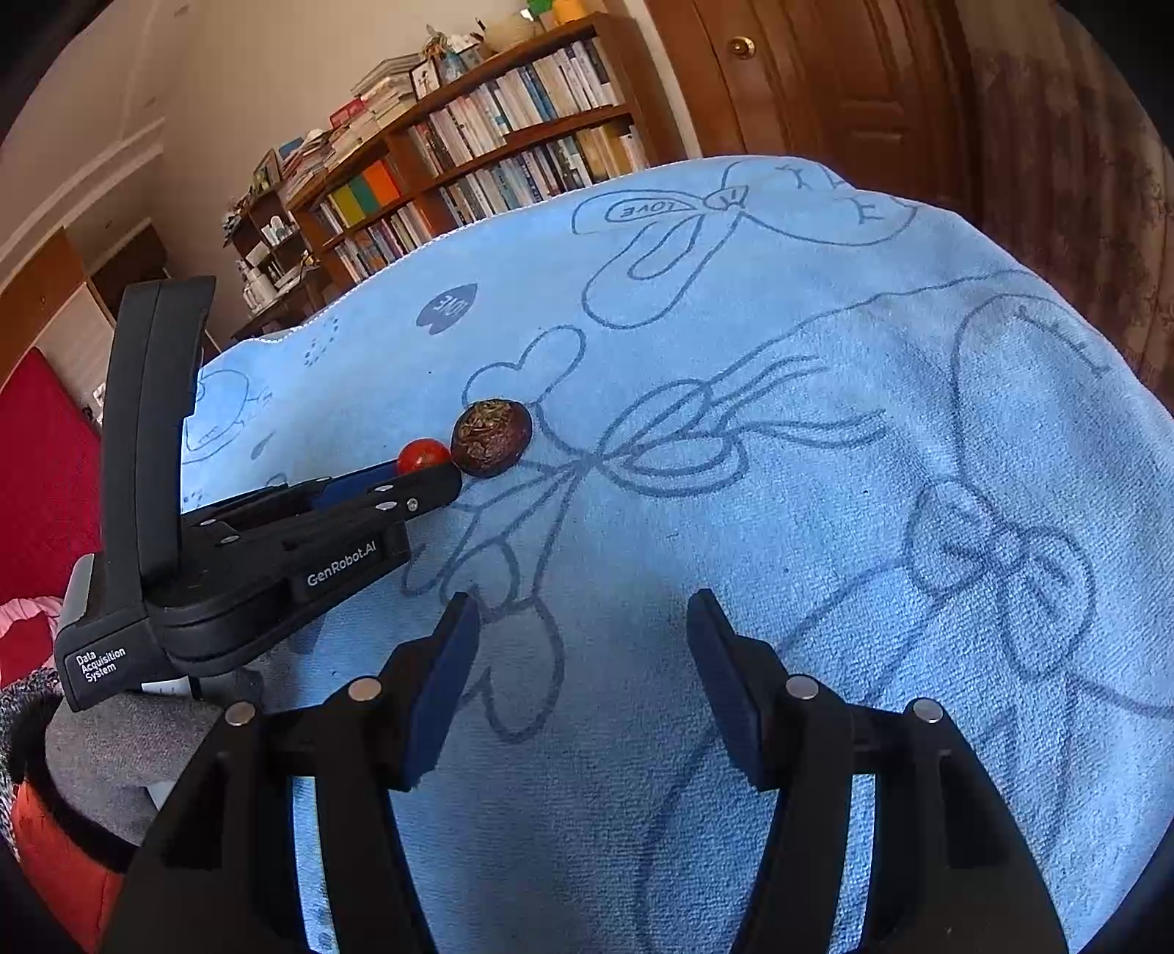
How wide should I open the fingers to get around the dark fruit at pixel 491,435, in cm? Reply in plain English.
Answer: From the image, the width of the dark fruit at pixel 491,435 is estimated at 3.6cm.
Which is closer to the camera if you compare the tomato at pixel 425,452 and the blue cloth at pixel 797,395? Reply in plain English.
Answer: Comparing the tomato at pixel 425,452 and the blue cloth at pixel 797,395, the smaller distance from the camera belongs to the blue cloth.
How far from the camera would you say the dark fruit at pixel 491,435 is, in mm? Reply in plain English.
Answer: Measured from the camera, the dark fruit at pixel 491,435 is 194mm away.
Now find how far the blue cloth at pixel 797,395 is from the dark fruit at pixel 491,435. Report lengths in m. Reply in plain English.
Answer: Between the dark fruit at pixel 491,435 and the blue cloth at pixel 797,395, the distance is 0.131m.
